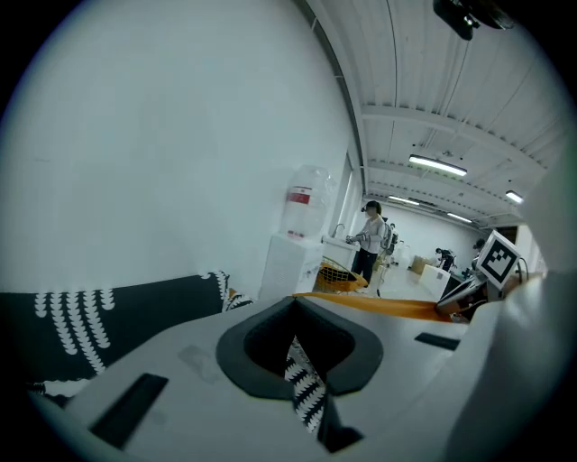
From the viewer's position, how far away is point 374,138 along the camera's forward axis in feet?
6.796

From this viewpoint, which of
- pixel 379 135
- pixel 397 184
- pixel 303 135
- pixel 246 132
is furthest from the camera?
pixel 397 184

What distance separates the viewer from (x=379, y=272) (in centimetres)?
336.0

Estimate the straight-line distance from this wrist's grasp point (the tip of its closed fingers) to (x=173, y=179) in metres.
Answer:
0.509

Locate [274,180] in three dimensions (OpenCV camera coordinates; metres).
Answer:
(-0.096, -0.301, 0.751)

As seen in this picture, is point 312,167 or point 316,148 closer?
point 312,167

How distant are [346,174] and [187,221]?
305.9cm

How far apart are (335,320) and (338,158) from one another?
1.909 metres

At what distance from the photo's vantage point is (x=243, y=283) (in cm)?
76.5

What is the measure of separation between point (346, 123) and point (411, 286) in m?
3.802

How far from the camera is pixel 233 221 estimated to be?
60.1 cm

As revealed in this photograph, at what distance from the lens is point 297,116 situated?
2.413ft

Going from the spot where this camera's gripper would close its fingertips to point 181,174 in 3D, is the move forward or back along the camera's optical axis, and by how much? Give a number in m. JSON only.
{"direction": "forward", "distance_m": 0.254}

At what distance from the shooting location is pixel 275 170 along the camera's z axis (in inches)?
29.10

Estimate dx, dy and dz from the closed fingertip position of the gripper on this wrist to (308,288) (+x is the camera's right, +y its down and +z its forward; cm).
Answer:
(11.9, 35.4, 83.5)

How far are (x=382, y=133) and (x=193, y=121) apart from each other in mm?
2855

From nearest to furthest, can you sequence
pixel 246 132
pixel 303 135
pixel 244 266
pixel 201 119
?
1. pixel 201 119
2. pixel 246 132
3. pixel 244 266
4. pixel 303 135

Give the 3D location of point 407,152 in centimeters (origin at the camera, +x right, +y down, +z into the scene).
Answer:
(235.2, -163.4, 203.3)

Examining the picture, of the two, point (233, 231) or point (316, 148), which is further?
point (316, 148)

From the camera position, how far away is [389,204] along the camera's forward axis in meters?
4.653

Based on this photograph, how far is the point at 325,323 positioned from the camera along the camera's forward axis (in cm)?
7.2

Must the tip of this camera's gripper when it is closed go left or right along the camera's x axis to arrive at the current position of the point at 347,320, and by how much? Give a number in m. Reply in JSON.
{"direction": "right", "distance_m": 0.025}

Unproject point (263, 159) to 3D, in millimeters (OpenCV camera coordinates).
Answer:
(-141, -375, 643)

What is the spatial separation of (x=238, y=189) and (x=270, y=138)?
33.4 centimetres

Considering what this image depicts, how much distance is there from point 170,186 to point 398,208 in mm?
6236

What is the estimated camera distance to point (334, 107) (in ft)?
3.777
